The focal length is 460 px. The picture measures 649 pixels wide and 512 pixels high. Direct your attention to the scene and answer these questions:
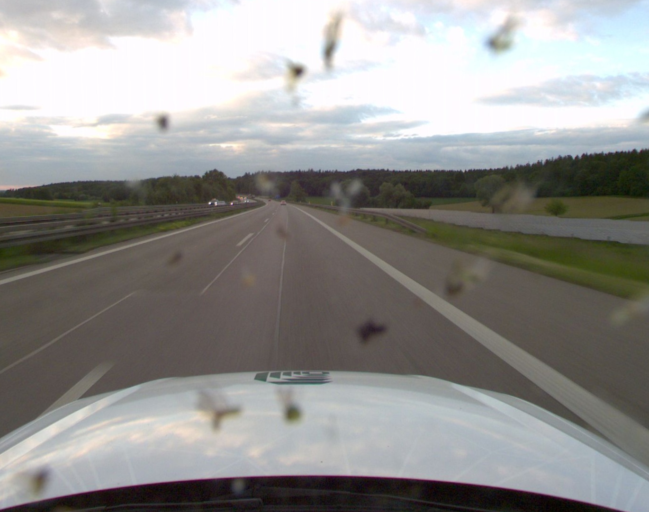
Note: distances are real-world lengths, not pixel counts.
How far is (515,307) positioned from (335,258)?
591 cm

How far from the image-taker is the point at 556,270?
9578 millimetres

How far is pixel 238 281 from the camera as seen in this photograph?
864cm

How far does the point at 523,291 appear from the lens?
304 inches

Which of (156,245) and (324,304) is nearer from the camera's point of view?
(324,304)

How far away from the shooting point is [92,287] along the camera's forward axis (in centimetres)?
819

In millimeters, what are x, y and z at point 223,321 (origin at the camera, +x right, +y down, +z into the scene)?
(-1306, 807, 5898)

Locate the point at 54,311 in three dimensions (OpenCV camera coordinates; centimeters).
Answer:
(-382, 77, 631)

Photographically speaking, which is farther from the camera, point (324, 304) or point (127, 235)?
point (127, 235)

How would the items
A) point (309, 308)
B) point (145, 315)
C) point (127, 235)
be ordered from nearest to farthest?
point (145, 315)
point (309, 308)
point (127, 235)

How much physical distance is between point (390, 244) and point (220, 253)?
18.4 ft

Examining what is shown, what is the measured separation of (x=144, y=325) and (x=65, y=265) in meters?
6.67

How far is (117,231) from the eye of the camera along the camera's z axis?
20337 millimetres

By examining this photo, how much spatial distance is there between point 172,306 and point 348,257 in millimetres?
6234

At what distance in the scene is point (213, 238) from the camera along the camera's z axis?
18265 mm

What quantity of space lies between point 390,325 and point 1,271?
30.0 ft

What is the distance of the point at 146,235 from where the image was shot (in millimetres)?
20487

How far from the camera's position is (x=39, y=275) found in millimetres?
9347

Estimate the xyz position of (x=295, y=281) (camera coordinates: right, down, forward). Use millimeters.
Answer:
(-578, 440, 8652)

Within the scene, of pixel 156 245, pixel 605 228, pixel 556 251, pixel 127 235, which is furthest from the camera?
pixel 605 228

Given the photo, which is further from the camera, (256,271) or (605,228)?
(605,228)

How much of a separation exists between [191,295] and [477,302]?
431 centimetres

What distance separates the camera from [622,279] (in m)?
8.75
